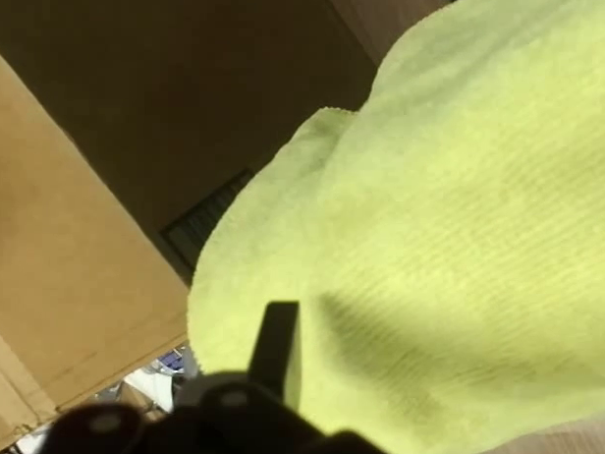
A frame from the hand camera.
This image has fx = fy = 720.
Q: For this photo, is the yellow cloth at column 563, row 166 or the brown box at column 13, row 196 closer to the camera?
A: The yellow cloth.
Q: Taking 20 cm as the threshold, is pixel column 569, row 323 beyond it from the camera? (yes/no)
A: No.
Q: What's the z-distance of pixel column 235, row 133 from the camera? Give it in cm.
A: 39.0 cm.
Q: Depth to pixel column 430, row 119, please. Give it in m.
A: 0.145 m.
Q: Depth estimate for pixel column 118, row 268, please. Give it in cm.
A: 34.5 cm.
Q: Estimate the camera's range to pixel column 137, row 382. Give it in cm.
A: 85.1 cm.
